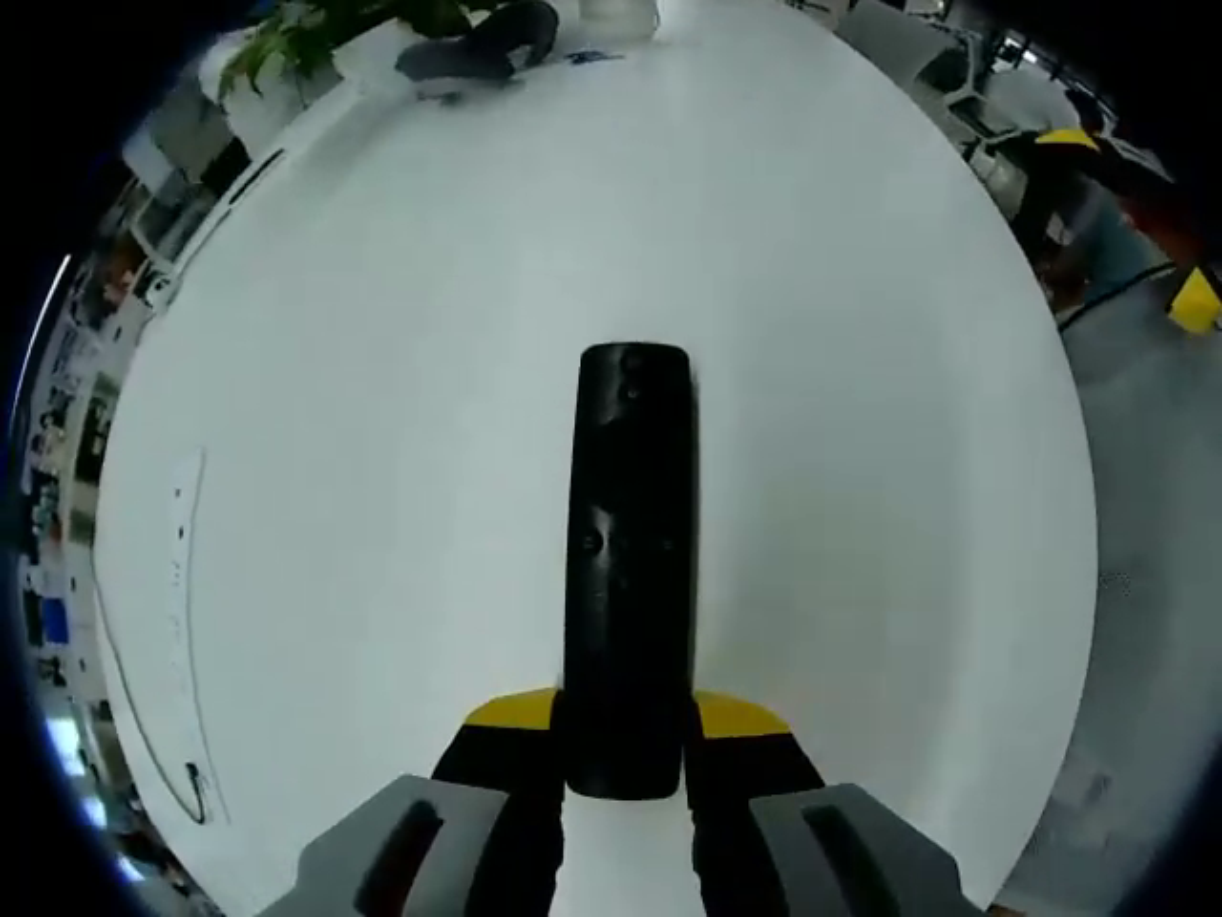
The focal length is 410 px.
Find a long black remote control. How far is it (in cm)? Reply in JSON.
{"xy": [625, 698], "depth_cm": 10.6}
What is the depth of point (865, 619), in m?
0.13
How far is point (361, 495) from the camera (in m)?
0.15
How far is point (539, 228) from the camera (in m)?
0.17
